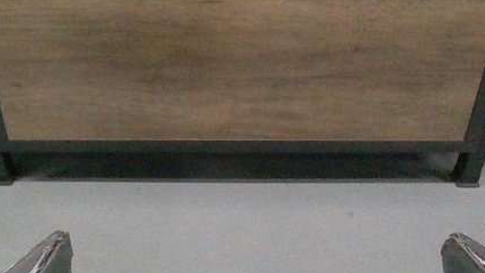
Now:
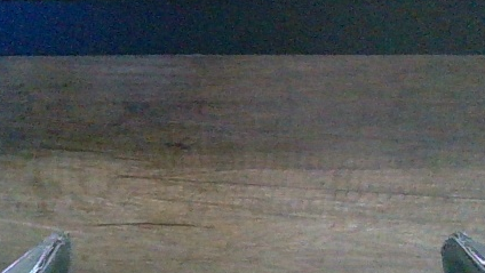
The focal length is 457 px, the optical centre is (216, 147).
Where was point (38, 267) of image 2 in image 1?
on the gripper
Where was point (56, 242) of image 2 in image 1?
on the gripper
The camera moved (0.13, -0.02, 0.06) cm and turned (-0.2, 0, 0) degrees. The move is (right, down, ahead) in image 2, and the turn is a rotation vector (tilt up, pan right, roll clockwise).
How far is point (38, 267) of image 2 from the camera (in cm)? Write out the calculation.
Match in image 1: it moves with the camera, so can't triangulate
Depth ≈ 8.4 cm
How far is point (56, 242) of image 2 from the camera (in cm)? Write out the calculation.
Match in image 1: it moves with the camera, so can't triangulate
Depth ≈ 9.4 cm
